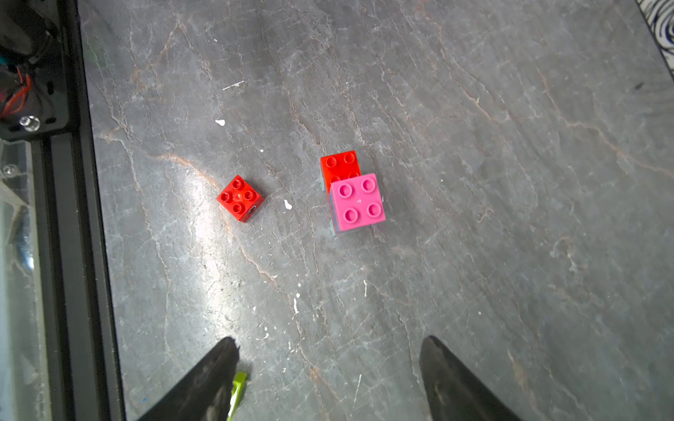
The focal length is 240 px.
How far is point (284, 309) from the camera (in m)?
0.24
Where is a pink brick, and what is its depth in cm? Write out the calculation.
Position in the image: (354, 193)
Endpoints: (332, 208), (381, 196)
Size in the image = sqrt((381 - 332)^2 + (208 - 196)^2) = 50 px
Physical size ≈ 3.4 cm
Distance = focal length * physical size / size in the image = 240 * 3.4 / 50 = 16.3 cm
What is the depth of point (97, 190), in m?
0.25
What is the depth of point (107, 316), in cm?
22.9
